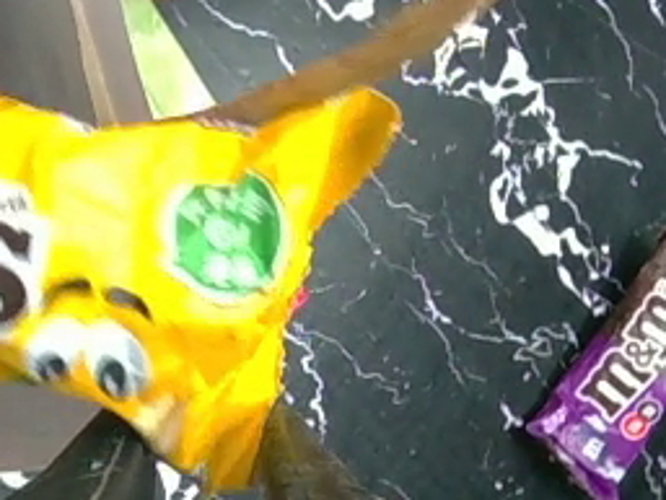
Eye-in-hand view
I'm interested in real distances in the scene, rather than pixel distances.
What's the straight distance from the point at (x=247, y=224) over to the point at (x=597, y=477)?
The distance is about 403 mm.

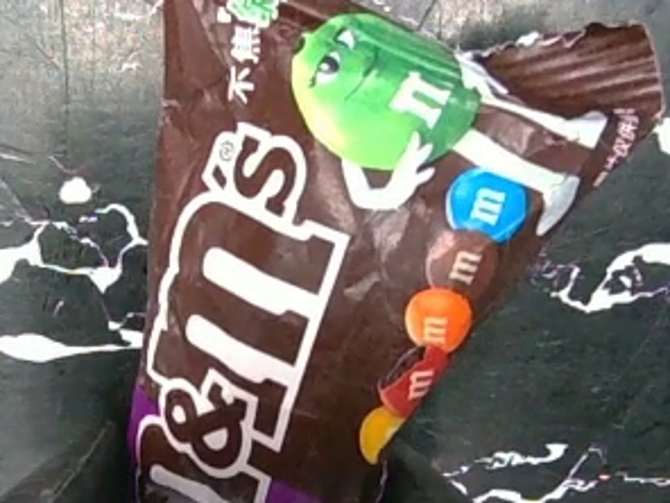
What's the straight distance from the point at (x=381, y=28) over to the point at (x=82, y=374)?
The distance is about 75 mm.

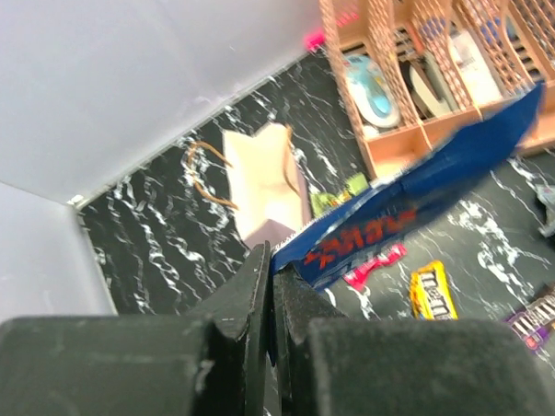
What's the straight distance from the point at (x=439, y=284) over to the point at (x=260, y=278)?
The distance is about 491 mm.

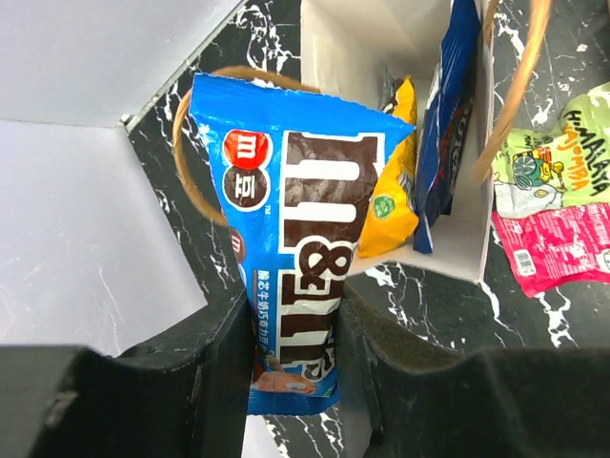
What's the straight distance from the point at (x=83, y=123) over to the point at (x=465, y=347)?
The distance is about 583 mm.

